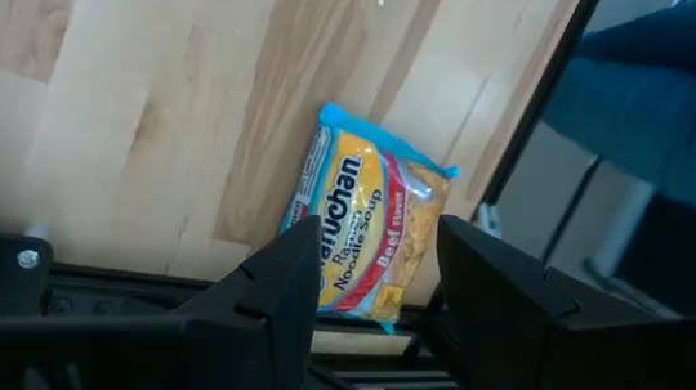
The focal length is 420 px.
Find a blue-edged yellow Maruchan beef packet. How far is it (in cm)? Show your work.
Location: (371, 185)
Endpoints: (327, 310), (392, 135)
Apparent span = sqrt((392 - 327)^2 + (310 - 135)^2) = 187 px
Physical span ≈ 12.4 cm
Distance from the camera = focal length * physical span / apparent span = 420 * 12.4 / 187 = 27.9 cm
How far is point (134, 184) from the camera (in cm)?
23.0
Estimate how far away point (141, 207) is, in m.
0.235
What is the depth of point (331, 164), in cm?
25.6
